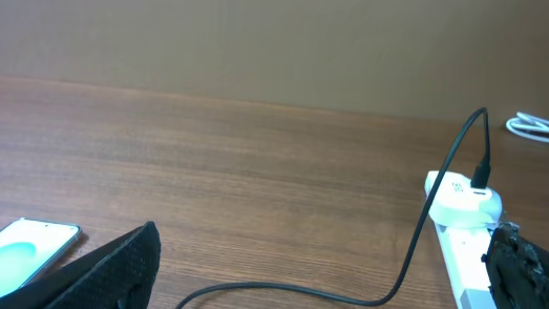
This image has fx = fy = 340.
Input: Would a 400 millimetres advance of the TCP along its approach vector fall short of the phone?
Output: no
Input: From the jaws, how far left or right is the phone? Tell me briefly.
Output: Probably 261 millimetres to the left.
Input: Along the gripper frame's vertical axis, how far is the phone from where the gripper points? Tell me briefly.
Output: Looks like 153 millimetres down.
